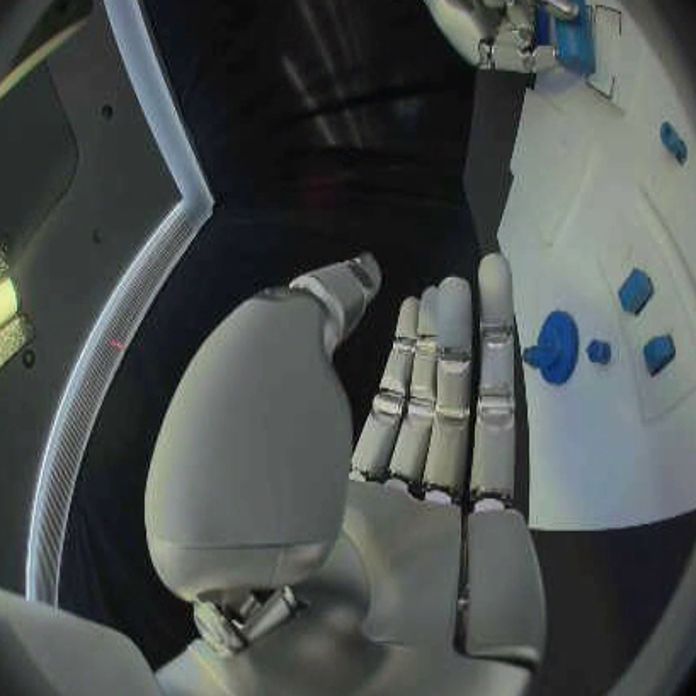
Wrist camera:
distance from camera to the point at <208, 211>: 1157 mm
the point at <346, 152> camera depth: 849 mm
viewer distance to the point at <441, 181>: 816 mm
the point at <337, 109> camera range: 730 mm
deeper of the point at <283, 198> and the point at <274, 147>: The point at <283, 198>
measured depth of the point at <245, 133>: 853 mm
